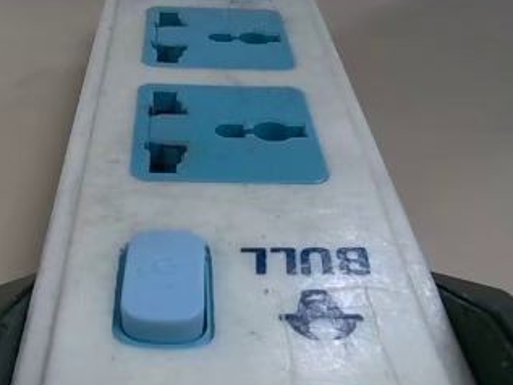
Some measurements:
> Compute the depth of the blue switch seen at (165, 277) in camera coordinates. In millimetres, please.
83
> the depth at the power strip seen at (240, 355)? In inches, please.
3.1
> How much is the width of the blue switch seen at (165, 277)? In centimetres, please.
1.1
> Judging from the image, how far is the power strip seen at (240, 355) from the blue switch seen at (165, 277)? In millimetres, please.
14
